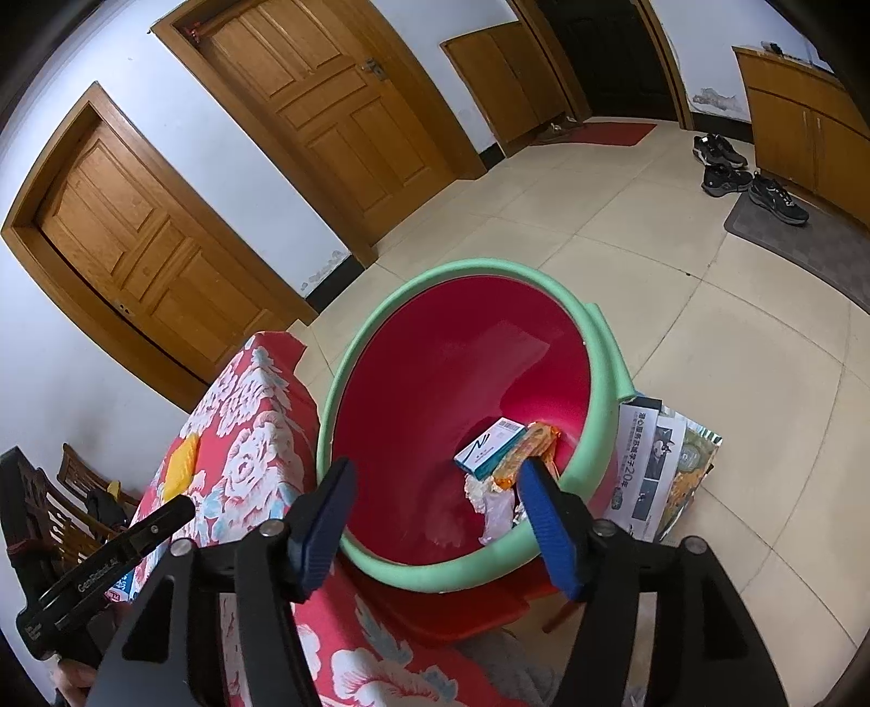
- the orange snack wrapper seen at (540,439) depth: 372 mm
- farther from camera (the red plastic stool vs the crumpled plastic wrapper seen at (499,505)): the crumpled plastic wrapper
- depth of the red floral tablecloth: 279 mm
